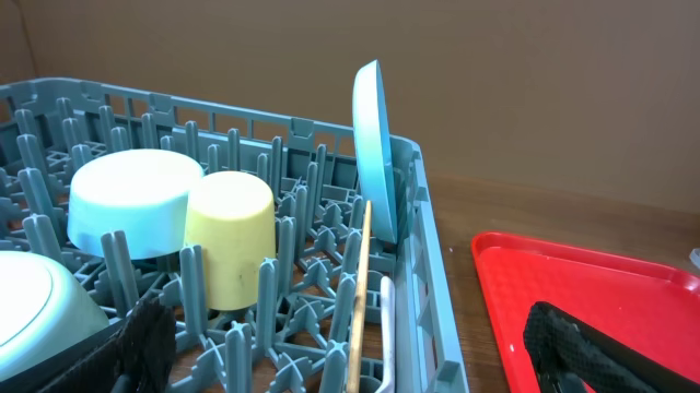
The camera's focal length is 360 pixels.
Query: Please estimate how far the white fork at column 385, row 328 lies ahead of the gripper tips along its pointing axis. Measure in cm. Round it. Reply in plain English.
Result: To be level with the white fork at column 385, row 328, the gripper must still advance 14 cm.
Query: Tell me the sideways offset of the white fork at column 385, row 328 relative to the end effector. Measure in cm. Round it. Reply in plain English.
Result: With respect to the gripper tips, the lateral displacement of the white fork at column 385, row 328 is 3 cm right.
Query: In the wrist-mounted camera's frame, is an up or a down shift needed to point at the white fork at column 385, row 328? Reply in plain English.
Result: To aim directly at the white fork at column 385, row 328, the end effector must shift, in its own camera frame, down.
